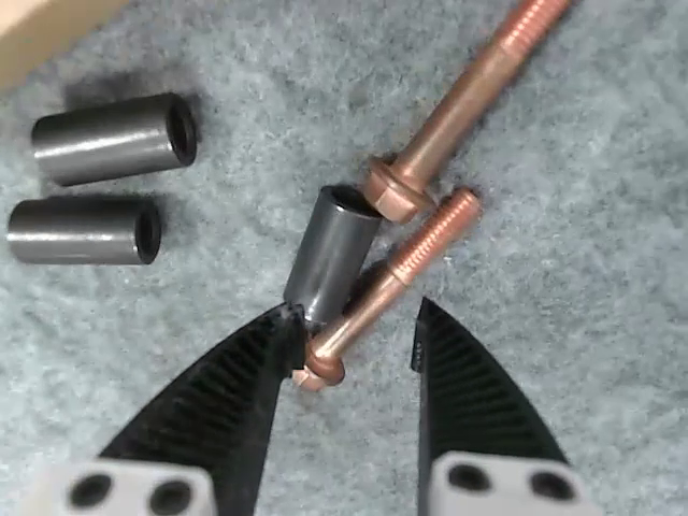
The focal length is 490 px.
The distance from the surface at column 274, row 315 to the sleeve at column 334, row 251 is 0.9 inches.
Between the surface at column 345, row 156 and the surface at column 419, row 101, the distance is 0.9 inches.
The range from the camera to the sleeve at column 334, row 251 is 4.9 inches.
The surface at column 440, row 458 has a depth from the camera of 3.2 inches.
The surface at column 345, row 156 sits 5.0 inches from the camera.
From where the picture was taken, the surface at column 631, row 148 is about 4.8 inches away.
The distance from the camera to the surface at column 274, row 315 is 4.8 inches.
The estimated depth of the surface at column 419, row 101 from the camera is 4.7 inches.
